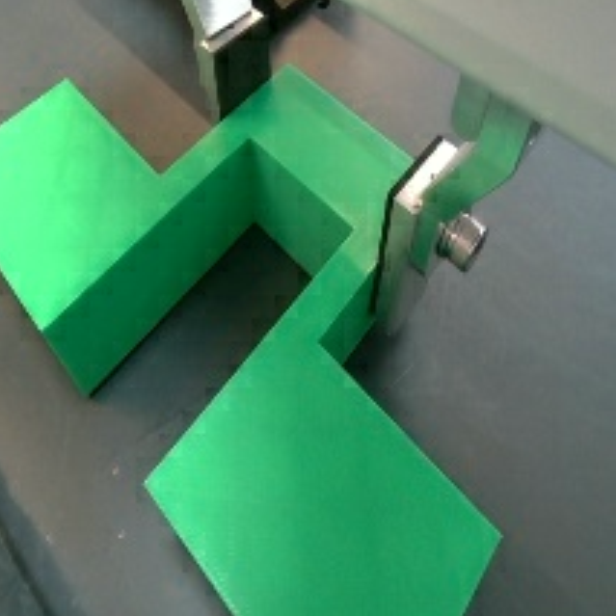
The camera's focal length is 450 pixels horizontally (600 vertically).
Q: If I'm looking through this camera, how far away is the point at [70, 588]?
a: 11.4 cm
b: 6.2 cm
A: a
Q: I'd like the distance from the camera to the point at [409, 545].
a: 9.8 cm
b: 19.2 cm
A: a
Q: Let me know the depth of the point at [365, 383].
a: 25.2 cm
b: 14.1 cm
A: b
Q: Find the distance between the point at [391, 82] and the point at [117, 200].
a: 12.3 cm
b: 7.7 cm
A: a
Q: From this vantage point, how far off is the point at [117, 200]?
a: 6.6 cm
b: 3.2 cm
c: 13.8 cm
A: c
